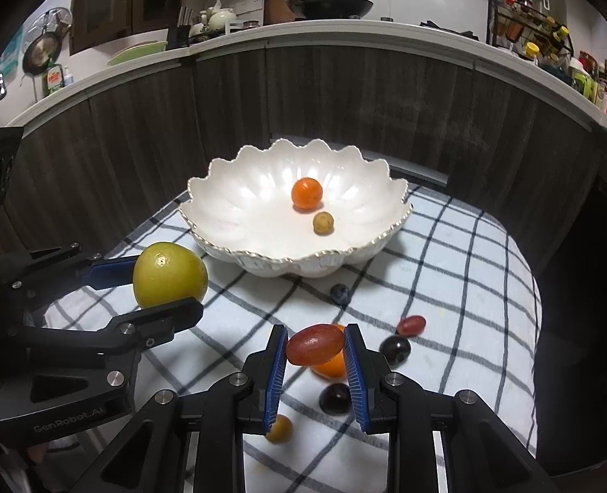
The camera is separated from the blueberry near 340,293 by 0.242 m.
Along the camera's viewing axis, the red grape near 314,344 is 0.107 m out.
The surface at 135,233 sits 0.331 m from the camera.
